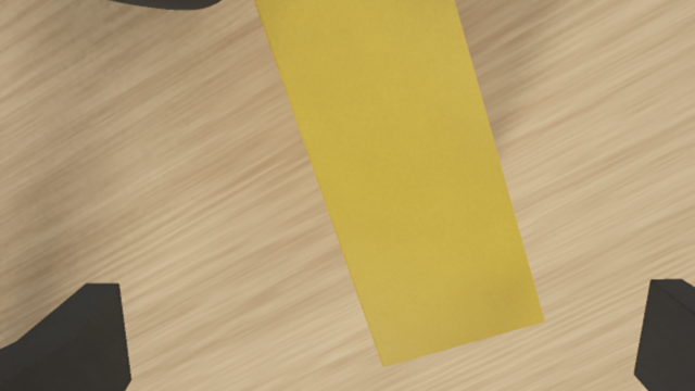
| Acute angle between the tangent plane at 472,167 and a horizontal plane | 0° |
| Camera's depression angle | 78° |
